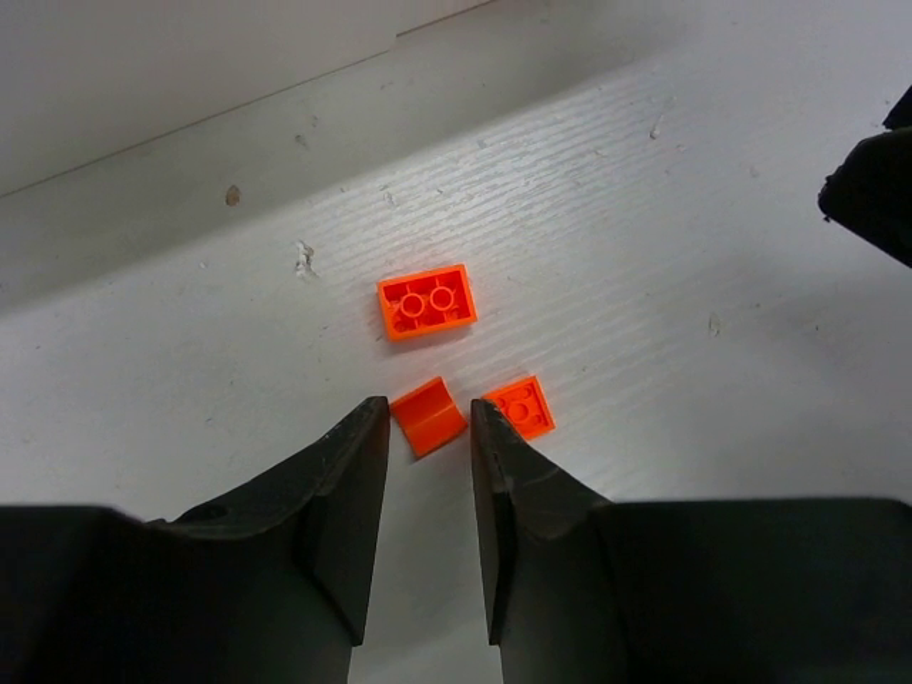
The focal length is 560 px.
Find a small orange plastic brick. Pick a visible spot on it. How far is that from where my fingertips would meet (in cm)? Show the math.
Where the fingertips would meet: pixel (437, 410), depth ≈ 14.9 cm
Small orange plastic brick: pixel (425, 302), depth ≈ 15.2 cm
Forward = object depth - fingertip depth = 15.2 - 14.9 = 0.3 cm
Right of the fingertips ≈ -0.3 cm
Down from the fingertips ≈ -2.9 cm
Straight-line distance = √(forward² + right² + down²) = √(0.3² + (-0.3)² + (-2.9)²) = 2.9 cm
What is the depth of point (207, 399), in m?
0.149
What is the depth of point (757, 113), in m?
0.171
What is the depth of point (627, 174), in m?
0.166
